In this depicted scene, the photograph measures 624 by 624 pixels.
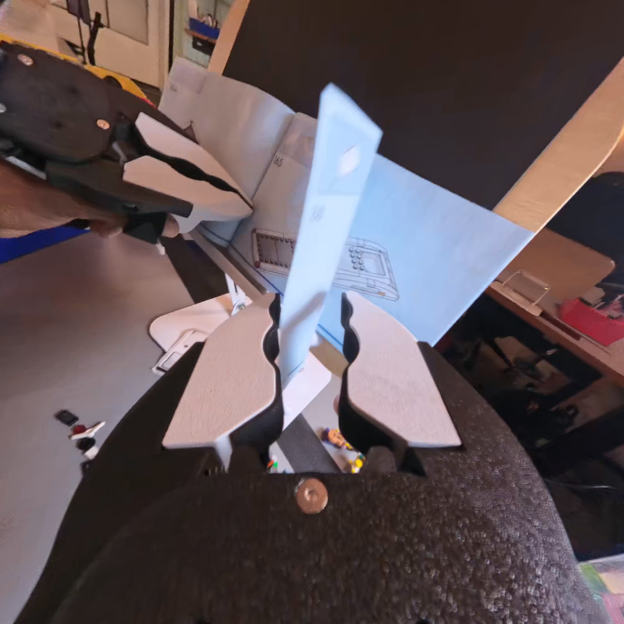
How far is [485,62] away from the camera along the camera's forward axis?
14.0cm

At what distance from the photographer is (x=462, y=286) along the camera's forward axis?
5.80 inches

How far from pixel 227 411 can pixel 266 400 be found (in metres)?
0.01

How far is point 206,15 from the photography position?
287.8 cm

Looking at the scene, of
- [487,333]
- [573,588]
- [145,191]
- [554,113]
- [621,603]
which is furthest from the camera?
[487,333]

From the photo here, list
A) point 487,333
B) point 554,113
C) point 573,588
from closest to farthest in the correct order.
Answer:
point 573,588
point 554,113
point 487,333

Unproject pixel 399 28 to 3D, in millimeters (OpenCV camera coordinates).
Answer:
(55, -176, 163)

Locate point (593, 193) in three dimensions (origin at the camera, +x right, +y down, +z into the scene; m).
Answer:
(1.012, -0.424, 0.940)

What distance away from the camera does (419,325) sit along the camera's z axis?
15.9 cm

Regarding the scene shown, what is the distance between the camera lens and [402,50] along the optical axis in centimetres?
16.2

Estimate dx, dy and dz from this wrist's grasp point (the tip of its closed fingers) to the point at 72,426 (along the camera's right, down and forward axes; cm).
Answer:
(-21.8, 11.3, 9.5)

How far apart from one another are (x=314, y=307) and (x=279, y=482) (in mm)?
91

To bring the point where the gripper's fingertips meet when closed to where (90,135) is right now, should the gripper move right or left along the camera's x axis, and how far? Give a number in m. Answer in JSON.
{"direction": "left", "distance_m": 0.127}

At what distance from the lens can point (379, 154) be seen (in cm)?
17.0

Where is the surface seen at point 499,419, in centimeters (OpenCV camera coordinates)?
(4.8, 2.8, 6.8)

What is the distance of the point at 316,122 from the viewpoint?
191 millimetres

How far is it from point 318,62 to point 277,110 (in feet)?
0.14

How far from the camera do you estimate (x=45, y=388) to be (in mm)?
254

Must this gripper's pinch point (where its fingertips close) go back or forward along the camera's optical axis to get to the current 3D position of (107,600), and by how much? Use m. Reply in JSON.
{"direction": "back", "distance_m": 0.106}

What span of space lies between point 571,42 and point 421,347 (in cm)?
16.6

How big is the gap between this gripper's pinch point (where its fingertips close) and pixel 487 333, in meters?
1.63

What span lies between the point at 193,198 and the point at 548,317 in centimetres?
150.8

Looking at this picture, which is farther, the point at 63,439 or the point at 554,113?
the point at 63,439

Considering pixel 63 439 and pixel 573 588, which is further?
pixel 63 439

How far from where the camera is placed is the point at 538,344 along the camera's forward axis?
3.817ft

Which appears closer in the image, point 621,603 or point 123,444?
point 123,444

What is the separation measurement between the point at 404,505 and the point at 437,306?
0.414 feet
